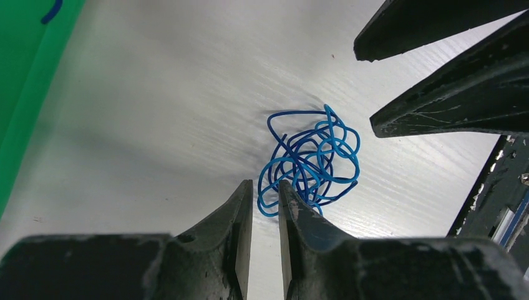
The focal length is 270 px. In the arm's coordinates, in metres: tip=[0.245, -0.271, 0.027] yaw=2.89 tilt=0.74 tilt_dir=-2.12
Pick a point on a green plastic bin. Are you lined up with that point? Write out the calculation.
Green plastic bin: at (33, 40)
Spot straight below the gripper: (257, 176)
Gap right in the image ≈ -0.089 m
Gap up in the image ≈ 0.067 m
Image right, in the arm's axes = (cos(yaw), sin(yaw)) = (cos(2.89), sin(2.89)) = (-0.969, 0.249)
Image up, in the arm's axes = (-sin(yaw), cos(yaw)) = (-0.249, -0.969)
Move = gap right × image right + gap up × image up = -0.089 × (-0.969, 0.249) + 0.067 × (-0.249, -0.969) = (0.070, -0.087) m
New position = tip + move = (0.245, -0.271) + (0.070, -0.087) = (0.315, -0.358) m
Distance to move = √(0.070² + (-0.087)²) = 0.112 m
Lined up (within 0.02 m)? 0.112 ≥ 0.02, so no
